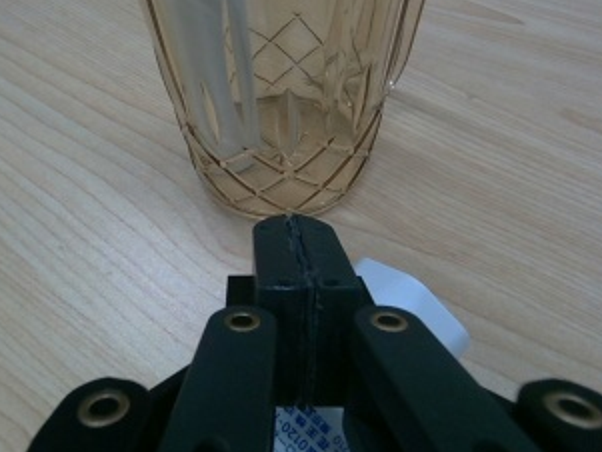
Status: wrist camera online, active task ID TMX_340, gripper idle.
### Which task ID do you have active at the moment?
My active task ID is TMX_340.

### what depth is the point seen at (411, 293) at
In inches, please. Write numbers in words.
three inches

### I want to know how far the tumbler seen at (281, 95) is from the camera. In inches, please. Write numbers in words.
five inches

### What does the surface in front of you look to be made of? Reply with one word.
Wood

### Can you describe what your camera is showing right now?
A see-through amber container with a diamond pattern stands on a pale wood-grain surface in front of my closed black gripper, with a white object and something bearing blue print partly hidden by the gripper.

### What distance separates the point seen at (411, 293) from pixel (461, 121)? In inches, please. Write numbers in words.
five inches

### Camera distance of pixel (415, 259)? In inches, please. Write numbers in words.
six inches

